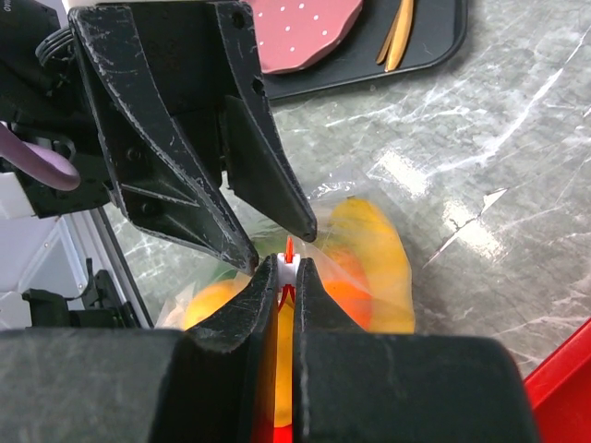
Between point (88, 267) and point (523, 173), how far is it, in centimetres? Answer in a sentence. From point (523, 173) to point (88, 267) it is 60.8 centimetres.
depth check: point (147, 219) vs point (88, 267), which is farther
Answer in a sentence. Of the pair point (147, 219) and point (88, 267), the one farther out is point (88, 267).
depth from camera for point (370, 56)
In centimetres, please. Answer in a sentence. Point (370, 56) is at a depth of 41.0 centimetres.
